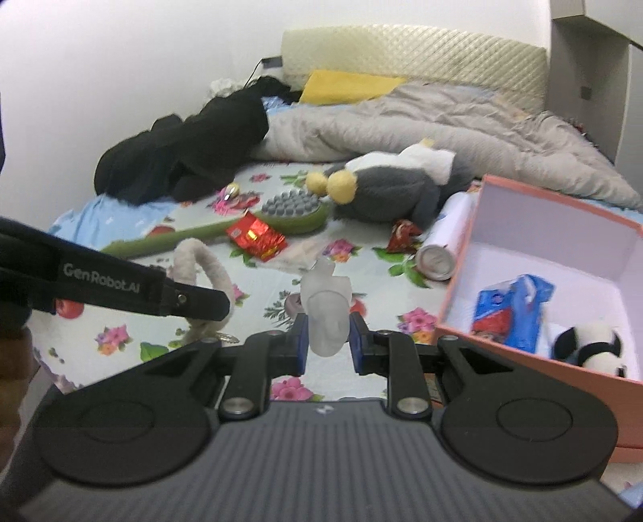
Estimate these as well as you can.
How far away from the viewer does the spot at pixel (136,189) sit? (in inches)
26 inches
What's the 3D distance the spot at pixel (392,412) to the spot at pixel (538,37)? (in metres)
2.34 metres
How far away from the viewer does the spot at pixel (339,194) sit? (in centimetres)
43 centimetres
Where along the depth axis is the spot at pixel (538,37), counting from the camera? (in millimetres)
1225 millimetres
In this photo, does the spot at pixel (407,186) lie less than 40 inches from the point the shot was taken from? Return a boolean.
true
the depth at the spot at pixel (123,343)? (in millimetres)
308 millimetres
